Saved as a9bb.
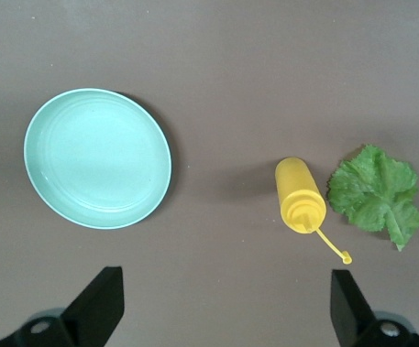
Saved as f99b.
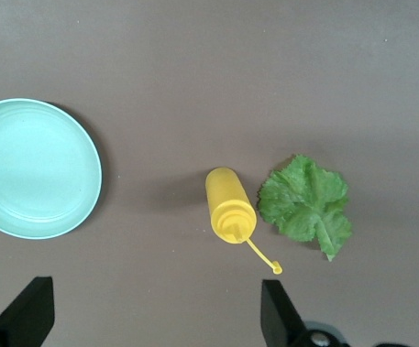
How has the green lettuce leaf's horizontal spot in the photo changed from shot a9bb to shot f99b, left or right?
Left

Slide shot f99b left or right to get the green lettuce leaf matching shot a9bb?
Right

